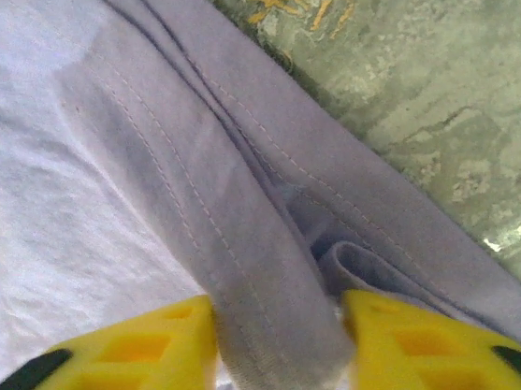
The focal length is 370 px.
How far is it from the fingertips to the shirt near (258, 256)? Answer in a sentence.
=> The shirt near (258, 256) is located 0.7 inches from the end effector's fingertips.
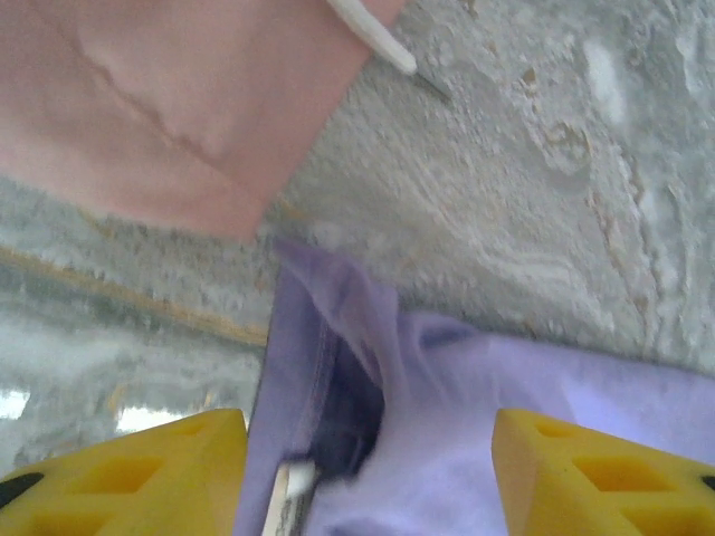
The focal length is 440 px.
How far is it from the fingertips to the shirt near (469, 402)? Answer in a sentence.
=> The shirt near (469, 402) is located 3.0 inches from the end effector's fingertips.
